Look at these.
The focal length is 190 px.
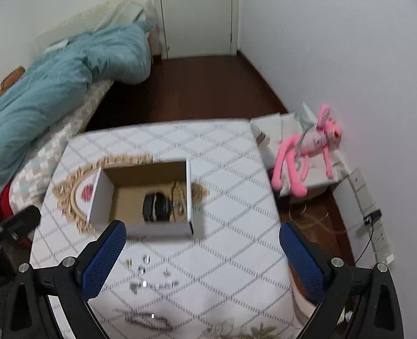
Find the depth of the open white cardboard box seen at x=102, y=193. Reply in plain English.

Along the camera's viewing axis, the open white cardboard box seen at x=102, y=193 is 12.8 inches out.

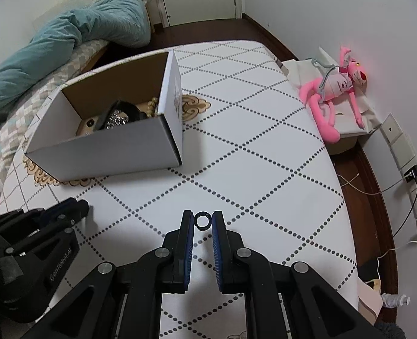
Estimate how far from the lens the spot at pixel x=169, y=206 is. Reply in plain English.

From the lens, the spot at pixel x=169, y=206 is about 6.7 inches away.

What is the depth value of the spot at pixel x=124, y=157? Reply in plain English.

The distance from the camera to the spot at pixel x=124, y=157 is 6.5 inches.

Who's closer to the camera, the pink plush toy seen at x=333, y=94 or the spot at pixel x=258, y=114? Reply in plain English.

Looking at the pink plush toy seen at x=333, y=94 and the spot at pixel x=258, y=114, the camera sits closer to the spot at pixel x=258, y=114.

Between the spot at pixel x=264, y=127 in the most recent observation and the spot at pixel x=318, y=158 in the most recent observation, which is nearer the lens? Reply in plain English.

Of the spot at pixel x=318, y=158 in the most recent observation and the spot at pixel x=264, y=127 in the most recent observation, nearest the camera position is the spot at pixel x=318, y=158 in the most recent observation.

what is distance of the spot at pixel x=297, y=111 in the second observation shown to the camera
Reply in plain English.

The range from the camera to the spot at pixel x=297, y=111 in the second observation shown is 8.5 inches.

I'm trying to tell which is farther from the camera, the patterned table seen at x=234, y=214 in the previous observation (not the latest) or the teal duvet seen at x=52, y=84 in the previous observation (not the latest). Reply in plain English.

Of the patterned table seen at x=234, y=214 in the previous observation (not the latest) and the teal duvet seen at x=52, y=84 in the previous observation (not the latest), the one sitting further away is the teal duvet.

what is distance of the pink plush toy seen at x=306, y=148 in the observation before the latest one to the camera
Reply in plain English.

The z-distance from the camera to the pink plush toy seen at x=306, y=148 in the observation before the latest one is 29.1 inches.

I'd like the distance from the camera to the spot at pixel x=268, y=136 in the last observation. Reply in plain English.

The spot at pixel x=268, y=136 in the last observation sits 7.8 inches from the camera.

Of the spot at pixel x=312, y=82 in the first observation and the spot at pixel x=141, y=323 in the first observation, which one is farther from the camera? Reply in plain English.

In terms of distance to the camera, between the spot at pixel x=141, y=323 in the first observation and the spot at pixel x=312, y=82 in the first observation the larger belongs to the spot at pixel x=312, y=82 in the first observation.

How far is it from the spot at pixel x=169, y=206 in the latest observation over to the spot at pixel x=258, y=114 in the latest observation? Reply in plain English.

The direct distance between the spot at pixel x=169, y=206 in the latest observation and the spot at pixel x=258, y=114 in the latest observation works out to 5.8 inches.

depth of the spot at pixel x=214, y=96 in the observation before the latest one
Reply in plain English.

Seen from the camera, the spot at pixel x=214, y=96 in the observation before the latest one lies at a depth of 55.7 inches.

